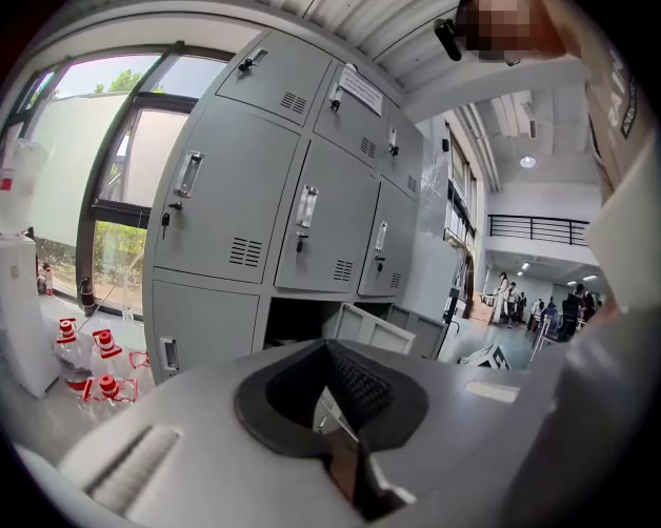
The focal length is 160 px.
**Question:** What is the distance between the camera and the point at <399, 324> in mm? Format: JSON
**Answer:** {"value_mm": 645}

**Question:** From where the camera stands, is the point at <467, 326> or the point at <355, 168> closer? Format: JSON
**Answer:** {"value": "point at <355, 168>"}

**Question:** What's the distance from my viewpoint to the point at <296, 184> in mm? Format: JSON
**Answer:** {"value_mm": 386}

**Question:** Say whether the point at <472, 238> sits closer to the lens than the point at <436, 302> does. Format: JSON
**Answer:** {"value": false}

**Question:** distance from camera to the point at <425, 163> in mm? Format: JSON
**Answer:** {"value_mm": 783}

